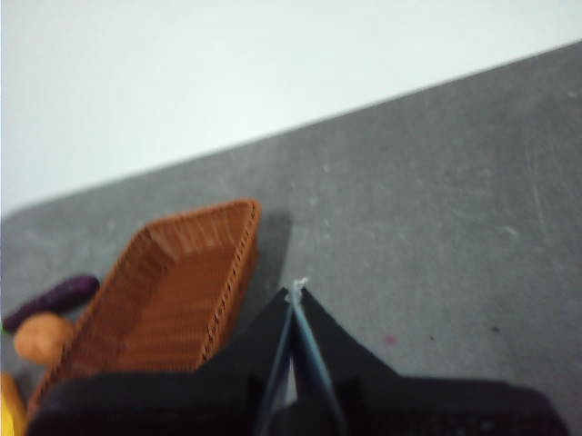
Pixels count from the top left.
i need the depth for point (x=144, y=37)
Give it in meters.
0.72 meters
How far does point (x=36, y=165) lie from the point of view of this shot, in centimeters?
91 centimeters
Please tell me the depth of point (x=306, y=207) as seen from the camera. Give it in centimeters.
58 centimeters
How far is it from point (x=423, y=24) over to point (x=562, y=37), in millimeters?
225 millimeters
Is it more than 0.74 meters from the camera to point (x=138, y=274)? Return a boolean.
False
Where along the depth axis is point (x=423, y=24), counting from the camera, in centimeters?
66 centimeters
